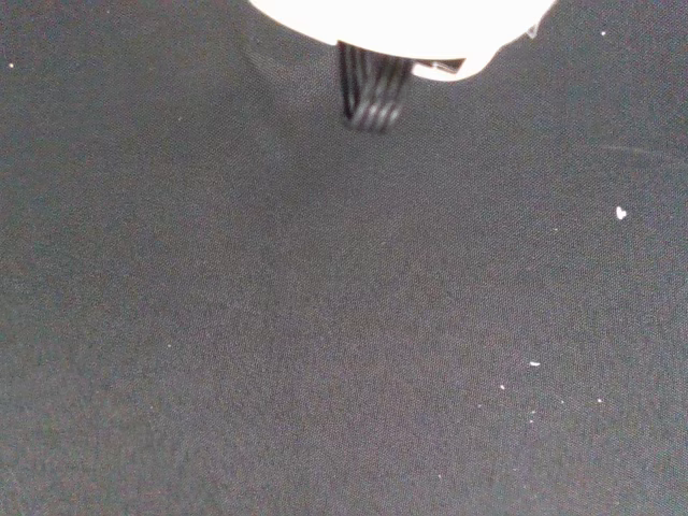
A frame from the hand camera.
Q1. In this picture, how far from the camera is the spot at pixel (252, 327)?
A1. ~24.1 centimetres

Q2. In this picture, how far from the camera is the spot at pixel (565, 147)?
A2. ~22.7 centimetres

Q3. In this picture, how far from the camera is the spot at pixel (553, 90)?
A3. ~22.5 centimetres

Q4. In this picture, how far from the camera is the spot at pixel (670, 467)?
A4. ~24.3 centimetres

Q5. In this picture, how far from the camera is the spot at pixel (211, 329)?
A5. ~24.2 centimetres

